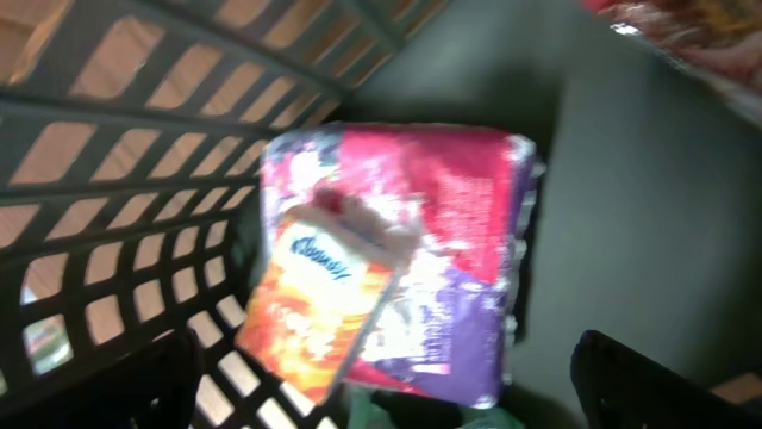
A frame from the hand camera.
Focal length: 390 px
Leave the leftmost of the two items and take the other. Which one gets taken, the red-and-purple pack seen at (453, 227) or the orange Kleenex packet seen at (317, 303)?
the red-and-purple pack
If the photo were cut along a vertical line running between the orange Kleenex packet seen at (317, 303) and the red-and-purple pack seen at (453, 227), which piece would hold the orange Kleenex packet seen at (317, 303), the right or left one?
left
